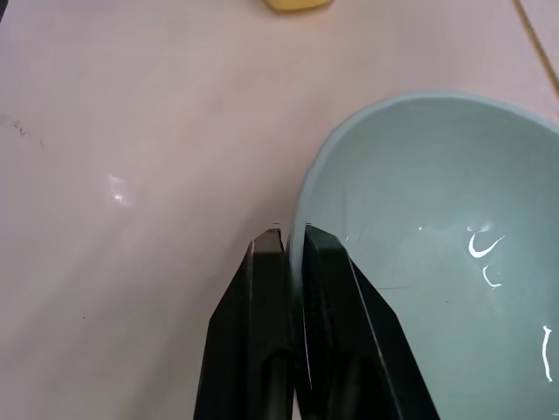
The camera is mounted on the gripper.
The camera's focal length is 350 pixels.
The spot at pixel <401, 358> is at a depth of 6 centimeters.
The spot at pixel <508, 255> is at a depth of 14 centimeters.
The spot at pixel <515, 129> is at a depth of 12 centimeters.
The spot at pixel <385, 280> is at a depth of 13 centimeters.
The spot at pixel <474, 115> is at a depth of 11 centimeters.
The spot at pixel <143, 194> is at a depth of 19 centimeters.
